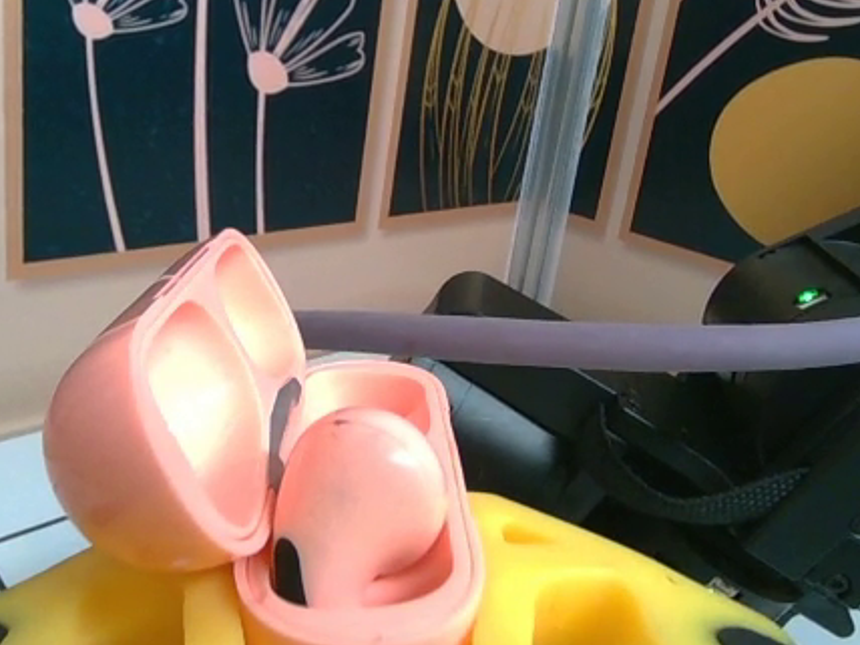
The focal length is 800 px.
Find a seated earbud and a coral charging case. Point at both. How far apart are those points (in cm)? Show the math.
Seated earbud: pixel (360, 513), depth: about 6.6 cm
Coral charging case: pixel (149, 445), depth: about 5.7 cm
Difference in the image plane: about 1.7 cm
Depth difference = 6.6 - 5.7 = 0.9 cm
Straight-line distance = sqrt(difference in the image plane^2 + depth difference^2) = sqrt(1.7^2 + 0.9^2) = 1.9 cm
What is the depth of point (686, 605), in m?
0.066
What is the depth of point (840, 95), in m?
0.690
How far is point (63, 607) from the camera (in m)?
0.067
